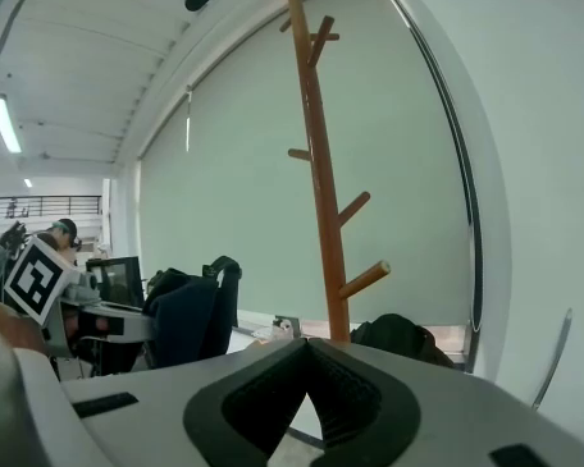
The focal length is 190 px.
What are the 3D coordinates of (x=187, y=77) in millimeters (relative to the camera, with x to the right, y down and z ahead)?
(-931, -1341, 1338)

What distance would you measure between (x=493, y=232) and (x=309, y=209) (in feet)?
2.181

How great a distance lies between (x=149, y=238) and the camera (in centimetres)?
207.9

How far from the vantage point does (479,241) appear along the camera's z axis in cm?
45.7

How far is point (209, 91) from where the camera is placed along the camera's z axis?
127.0 centimetres

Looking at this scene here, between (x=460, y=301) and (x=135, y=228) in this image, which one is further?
(x=135, y=228)

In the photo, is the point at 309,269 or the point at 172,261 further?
the point at 172,261

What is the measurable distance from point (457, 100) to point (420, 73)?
19.0 centimetres

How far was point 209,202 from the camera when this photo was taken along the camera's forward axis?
124.4cm

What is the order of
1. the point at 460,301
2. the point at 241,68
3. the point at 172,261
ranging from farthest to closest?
1. the point at 172,261
2. the point at 241,68
3. the point at 460,301

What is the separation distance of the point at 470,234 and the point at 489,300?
220 millimetres

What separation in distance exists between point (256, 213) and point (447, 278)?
34.73 inches

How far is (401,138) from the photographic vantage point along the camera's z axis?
1.917 ft

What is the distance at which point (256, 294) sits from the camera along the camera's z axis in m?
1.030

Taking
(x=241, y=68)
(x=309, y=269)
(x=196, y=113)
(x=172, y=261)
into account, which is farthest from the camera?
(x=172, y=261)

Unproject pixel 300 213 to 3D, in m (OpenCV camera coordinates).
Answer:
(0.035, -0.090, 0.844)

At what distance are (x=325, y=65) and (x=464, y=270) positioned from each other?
101.9 centimetres

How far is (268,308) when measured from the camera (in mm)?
990

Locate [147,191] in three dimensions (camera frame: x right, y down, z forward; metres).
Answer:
(-1.712, -0.502, 2.039)

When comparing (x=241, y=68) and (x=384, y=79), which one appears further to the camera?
(x=241, y=68)

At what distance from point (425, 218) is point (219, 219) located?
1.092 m

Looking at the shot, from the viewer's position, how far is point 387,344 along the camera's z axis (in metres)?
0.471

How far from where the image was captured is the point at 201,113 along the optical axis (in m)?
1.318
